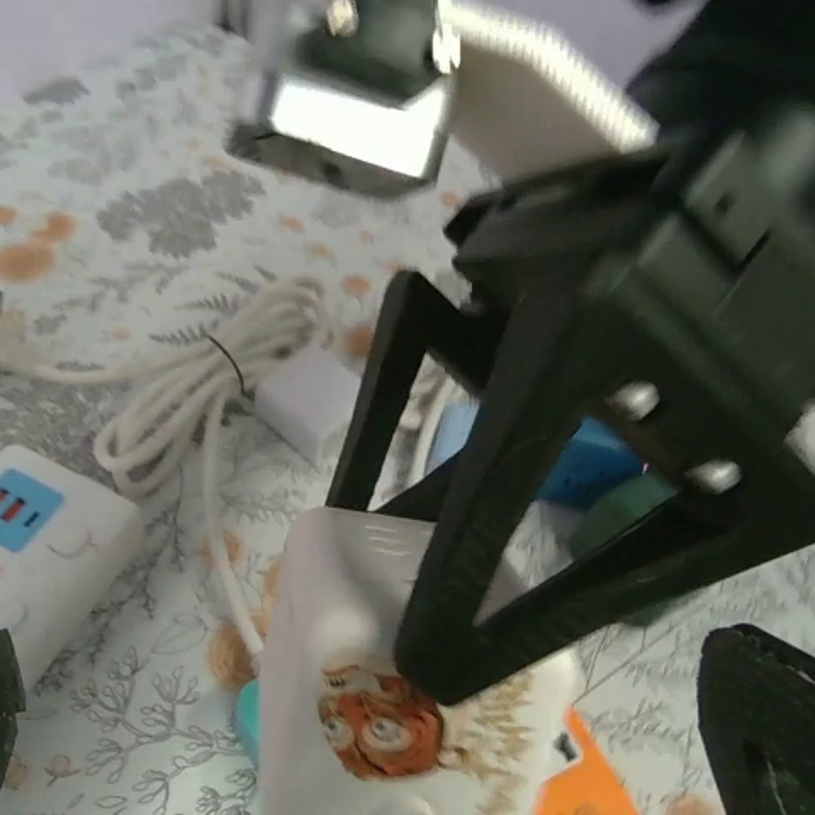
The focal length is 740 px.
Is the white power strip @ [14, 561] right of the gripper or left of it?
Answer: Left.
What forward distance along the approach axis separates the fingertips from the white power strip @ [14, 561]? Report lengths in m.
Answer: 0.183 meters.
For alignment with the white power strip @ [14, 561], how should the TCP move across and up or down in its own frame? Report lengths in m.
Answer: 0.144 meters left, then 0.122 meters down.
